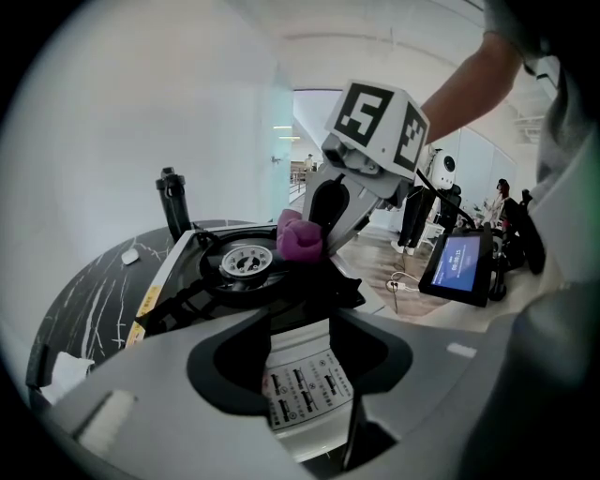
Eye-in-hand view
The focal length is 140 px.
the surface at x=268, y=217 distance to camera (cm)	217.6
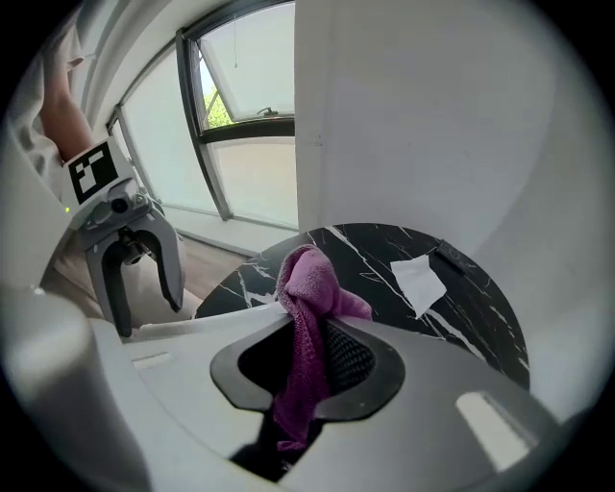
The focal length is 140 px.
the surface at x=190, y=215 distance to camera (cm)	145.5
